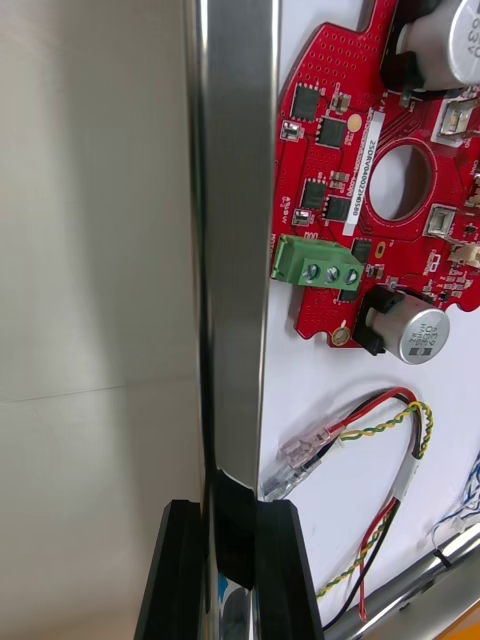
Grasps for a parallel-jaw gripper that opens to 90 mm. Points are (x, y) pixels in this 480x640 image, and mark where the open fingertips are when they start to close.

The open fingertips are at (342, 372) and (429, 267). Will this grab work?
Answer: Yes

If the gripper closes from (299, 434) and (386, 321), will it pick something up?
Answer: No

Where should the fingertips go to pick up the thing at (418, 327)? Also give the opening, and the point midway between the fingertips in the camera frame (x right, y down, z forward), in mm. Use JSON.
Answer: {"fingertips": [[323, 364], [420, 248]], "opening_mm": 55, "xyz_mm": [51, -4, 145]}

